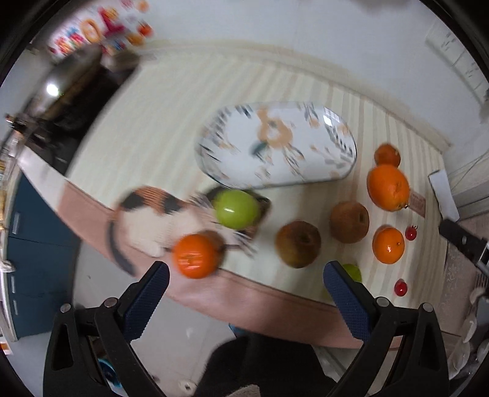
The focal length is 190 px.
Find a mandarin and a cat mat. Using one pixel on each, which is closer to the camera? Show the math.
Mandarin: pixel (195, 255), depth ≈ 22.0 cm
Cat mat: pixel (152, 220), depth ≈ 26.9 cm
Depths: 22.0 < 26.9
Closer to the camera: mandarin
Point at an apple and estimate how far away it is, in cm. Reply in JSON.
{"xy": [237, 209], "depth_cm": 22.5}
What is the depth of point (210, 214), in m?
0.269
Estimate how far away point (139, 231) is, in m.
0.265
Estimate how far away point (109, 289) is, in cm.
94.7
